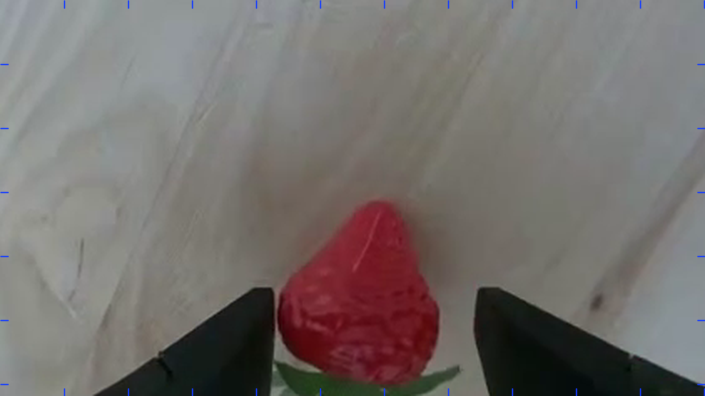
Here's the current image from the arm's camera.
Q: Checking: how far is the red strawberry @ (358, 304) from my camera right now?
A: Roughly 9.6cm.
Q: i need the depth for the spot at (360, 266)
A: The camera is 10.0cm from the spot at (360, 266).
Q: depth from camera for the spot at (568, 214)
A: It's about 11.4cm away.
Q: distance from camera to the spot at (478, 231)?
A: Close to 11.6cm.
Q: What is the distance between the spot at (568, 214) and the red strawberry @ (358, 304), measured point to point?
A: I get 5.0cm.
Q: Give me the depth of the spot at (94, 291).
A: That's 12.1cm.
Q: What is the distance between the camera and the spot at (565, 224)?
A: It's roughly 11.5cm from the lens.
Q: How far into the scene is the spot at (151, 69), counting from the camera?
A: About 11.0cm.
